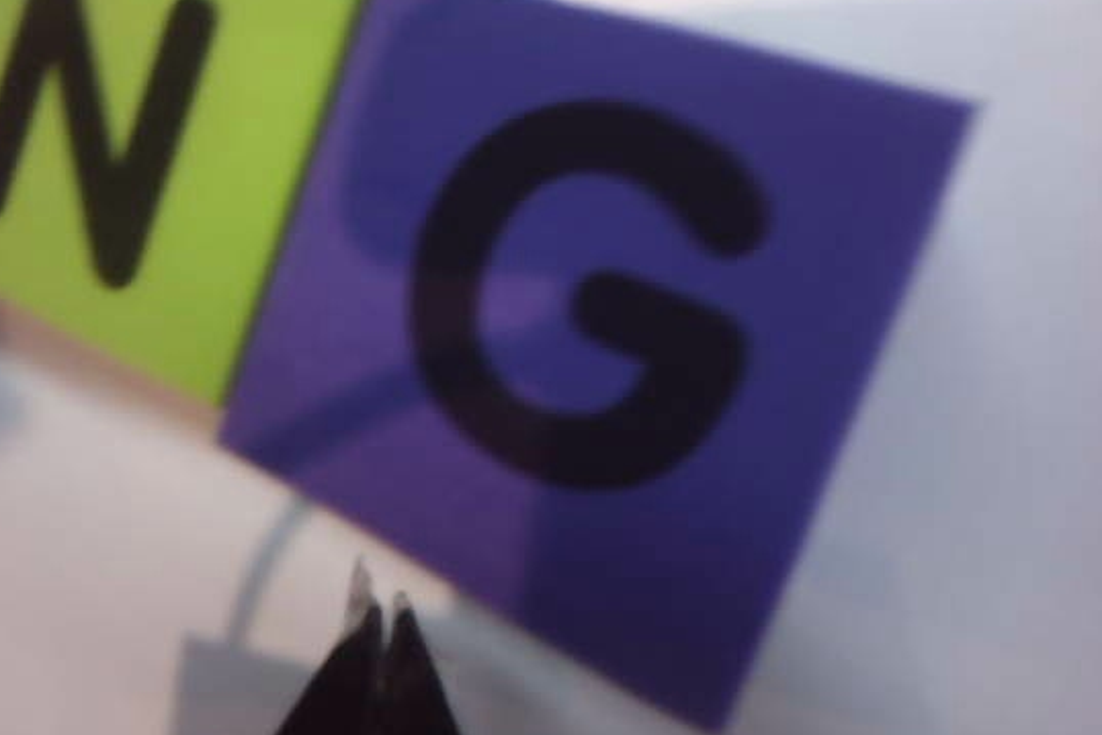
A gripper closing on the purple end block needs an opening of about 0.050m.
